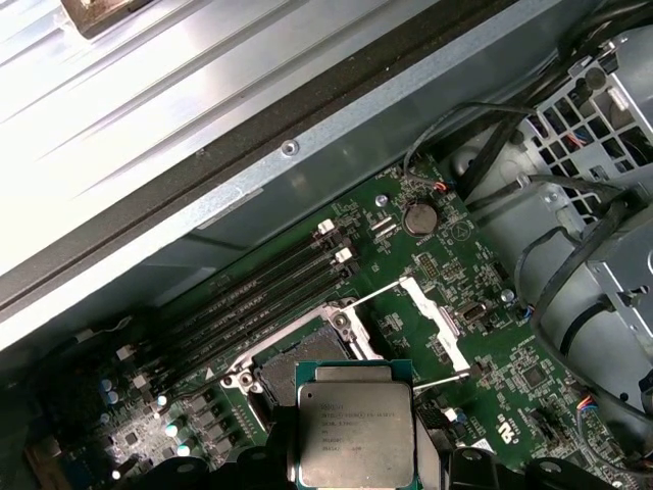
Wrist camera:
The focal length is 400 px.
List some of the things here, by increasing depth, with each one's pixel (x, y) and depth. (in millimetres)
black cable: [605, 228], 184 mm
black cable: [606, 192], 218 mm
black cable: [546, 237], 219 mm
black cable: [431, 131], 223 mm
green motherboard: [517, 404], 253 mm
black cable: [603, 304], 258 mm

